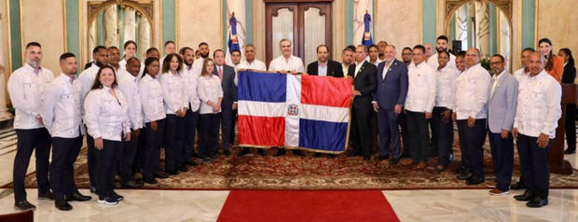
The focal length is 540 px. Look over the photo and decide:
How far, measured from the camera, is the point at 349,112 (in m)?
7.11

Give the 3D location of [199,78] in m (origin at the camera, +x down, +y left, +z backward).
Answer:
(-0.39, 1.09, -6.61)

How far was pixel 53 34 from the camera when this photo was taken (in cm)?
1214

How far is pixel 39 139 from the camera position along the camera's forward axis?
476 cm

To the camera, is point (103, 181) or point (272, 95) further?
point (272, 95)

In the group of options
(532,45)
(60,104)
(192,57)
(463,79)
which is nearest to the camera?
(60,104)

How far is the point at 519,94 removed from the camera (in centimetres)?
472

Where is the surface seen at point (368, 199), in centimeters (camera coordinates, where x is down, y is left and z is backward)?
(81, -73, -496)

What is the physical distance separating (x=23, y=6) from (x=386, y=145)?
926cm

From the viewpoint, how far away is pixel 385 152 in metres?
6.93

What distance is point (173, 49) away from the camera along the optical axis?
7.06 m

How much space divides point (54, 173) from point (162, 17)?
7843 millimetres

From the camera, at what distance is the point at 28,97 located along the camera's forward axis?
181 inches

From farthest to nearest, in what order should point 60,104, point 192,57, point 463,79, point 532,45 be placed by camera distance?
1. point 532,45
2. point 192,57
3. point 463,79
4. point 60,104

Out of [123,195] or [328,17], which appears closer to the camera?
[123,195]

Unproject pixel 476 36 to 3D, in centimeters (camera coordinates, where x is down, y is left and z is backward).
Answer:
(-209, -530, -1530)

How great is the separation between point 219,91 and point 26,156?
2607mm

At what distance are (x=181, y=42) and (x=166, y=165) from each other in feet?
20.8

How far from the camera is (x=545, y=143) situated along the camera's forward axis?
176 inches

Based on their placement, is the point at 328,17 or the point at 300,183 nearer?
the point at 300,183

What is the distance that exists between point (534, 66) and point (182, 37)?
8.77 meters

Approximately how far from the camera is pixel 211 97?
666cm

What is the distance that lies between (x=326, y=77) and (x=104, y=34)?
10.1 metres
